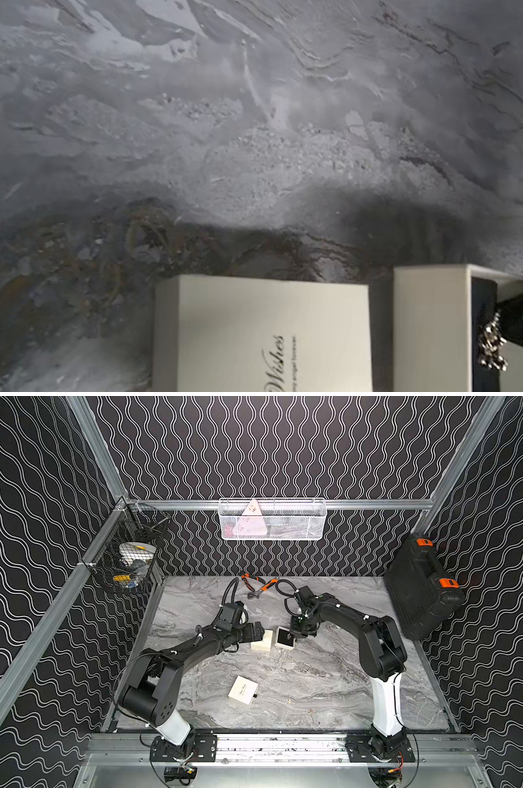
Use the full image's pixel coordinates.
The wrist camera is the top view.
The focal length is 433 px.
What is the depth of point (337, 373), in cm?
16.3
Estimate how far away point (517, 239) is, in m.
0.28
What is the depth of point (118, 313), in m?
0.17
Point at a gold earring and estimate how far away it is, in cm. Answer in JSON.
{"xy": [491, 345], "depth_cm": 21.7}
